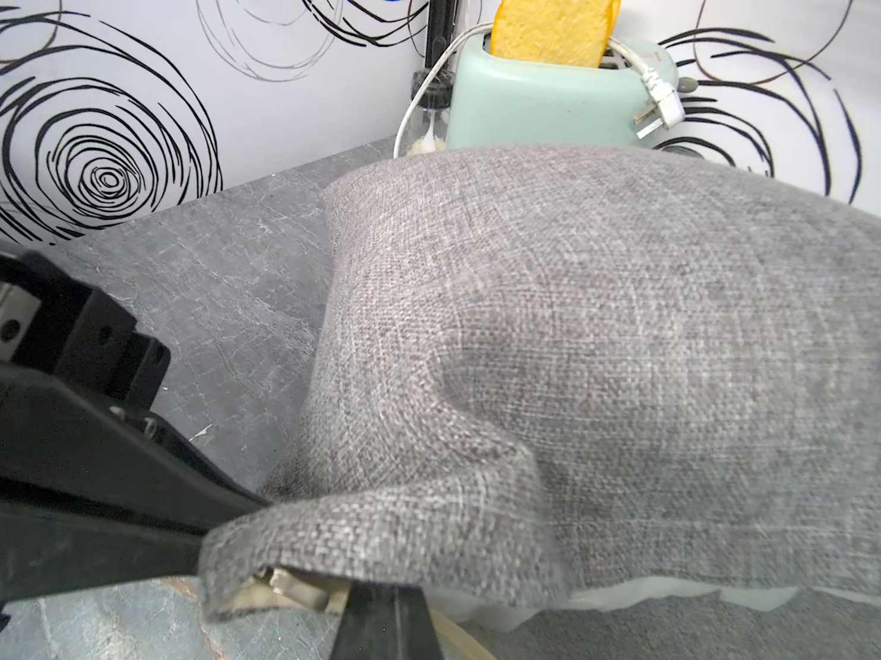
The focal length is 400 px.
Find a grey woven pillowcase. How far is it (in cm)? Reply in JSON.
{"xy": [641, 357], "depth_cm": 11.5}
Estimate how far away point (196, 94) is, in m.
0.525
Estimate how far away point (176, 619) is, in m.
0.251
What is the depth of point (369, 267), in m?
0.156
